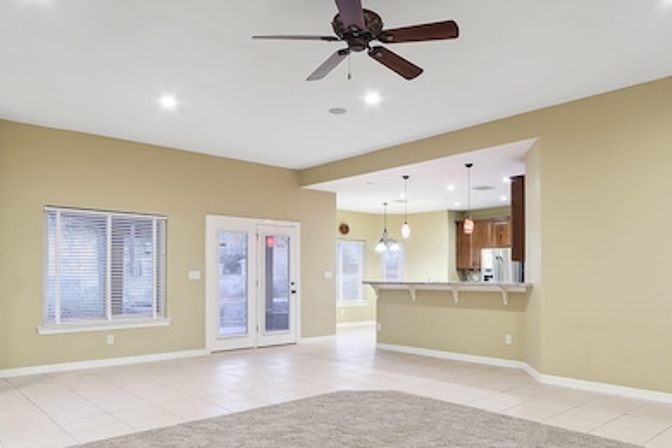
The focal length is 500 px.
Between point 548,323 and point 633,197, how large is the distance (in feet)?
5.28

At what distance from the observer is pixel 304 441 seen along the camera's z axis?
3.61 meters

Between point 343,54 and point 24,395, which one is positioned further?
point 24,395

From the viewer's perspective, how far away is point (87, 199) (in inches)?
281

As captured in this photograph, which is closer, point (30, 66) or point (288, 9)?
point (288, 9)

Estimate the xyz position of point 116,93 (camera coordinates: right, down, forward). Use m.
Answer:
(-2.27, -1.34, 5.63)

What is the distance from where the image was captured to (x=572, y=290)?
16.7ft

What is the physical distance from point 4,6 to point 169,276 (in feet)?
14.6

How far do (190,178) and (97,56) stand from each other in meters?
3.43

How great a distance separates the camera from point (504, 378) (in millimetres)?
5629

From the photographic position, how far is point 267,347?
8543mm

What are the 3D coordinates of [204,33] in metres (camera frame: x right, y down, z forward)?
(-1.01, -1.48, 4.19)

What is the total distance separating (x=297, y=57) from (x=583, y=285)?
3.66 m

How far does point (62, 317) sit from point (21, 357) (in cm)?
65

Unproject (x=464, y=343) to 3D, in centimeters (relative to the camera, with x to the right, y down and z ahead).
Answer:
(188, 175, 693)

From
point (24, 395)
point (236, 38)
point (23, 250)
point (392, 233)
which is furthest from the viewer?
point (392, 233)

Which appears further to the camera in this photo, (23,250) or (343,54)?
(23,250)

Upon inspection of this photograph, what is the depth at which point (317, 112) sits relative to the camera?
19.7 ft

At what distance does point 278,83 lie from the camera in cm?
516

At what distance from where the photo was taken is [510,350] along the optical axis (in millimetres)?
6299

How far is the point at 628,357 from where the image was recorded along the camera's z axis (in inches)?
180

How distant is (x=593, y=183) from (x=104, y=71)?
496 centimetres

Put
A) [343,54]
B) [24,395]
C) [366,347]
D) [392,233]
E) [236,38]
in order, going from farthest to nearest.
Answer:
[392,233] > [366,347] > [24,395] > [236,38] > [343,54]
